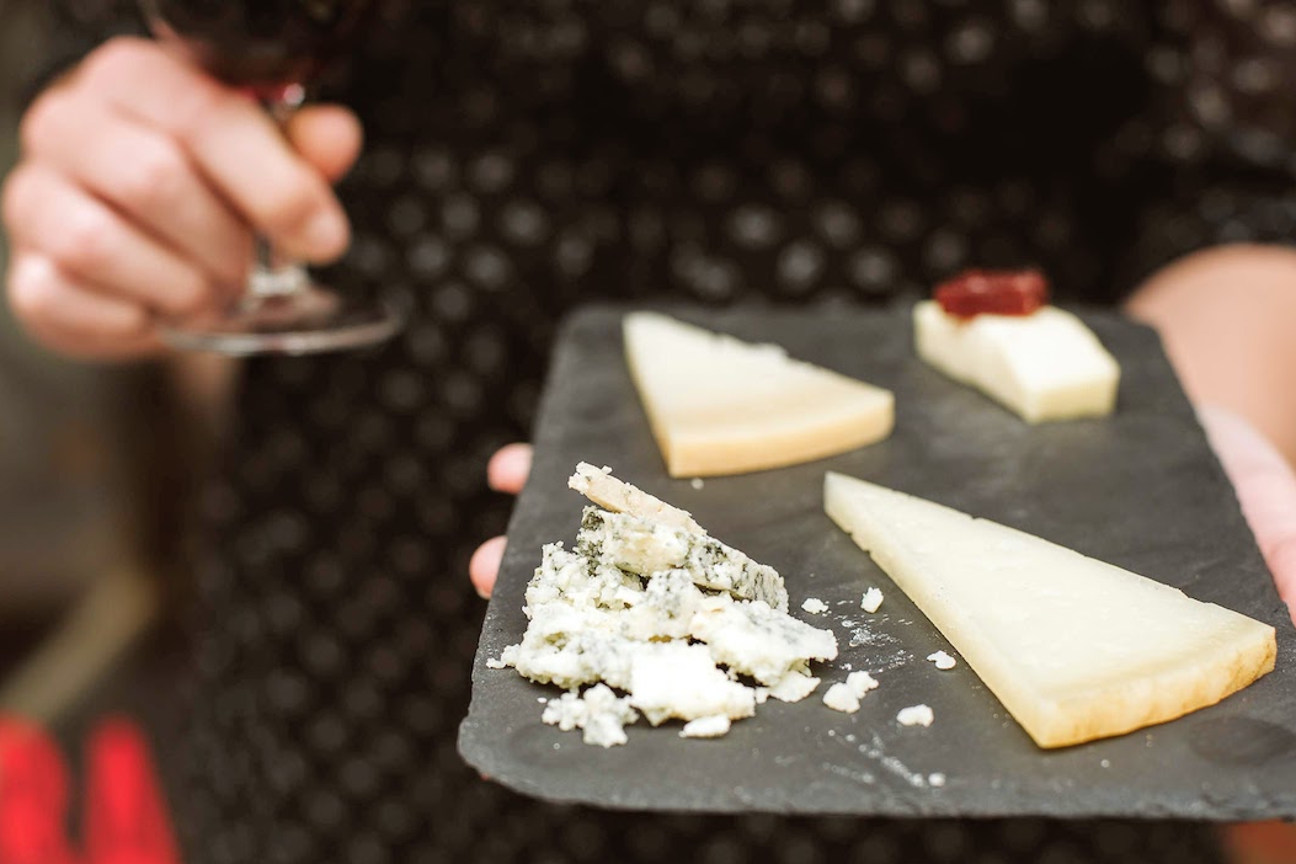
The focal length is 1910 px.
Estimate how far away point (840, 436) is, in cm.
54.7
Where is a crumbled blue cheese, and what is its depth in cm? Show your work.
Pixel: (656, 623)
Opposite edges: (527, 587), (831, 659)
Size in the image = √((831 - 527)² + (659 - 587)²) = 312 px
Physical size ≈ 7.4 cm
Depth = focal length · physical size / size in the image = 1910 · 7.4 / 312 = 45.3 cm
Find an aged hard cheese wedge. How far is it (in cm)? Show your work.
Pixel: (1054, 619)
Opposite edges: (827, 512), (1226, 694)
Size in the image = √((1226 - 827)² + (694 - 512)²) = 439 px
Physical size ≈ 10.4 cm
Depth = focal length · physical size / size in the image = 1910 · 10.4 / 439 = 45.2 cm
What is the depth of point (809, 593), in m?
0.48
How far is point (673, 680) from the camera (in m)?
0.44
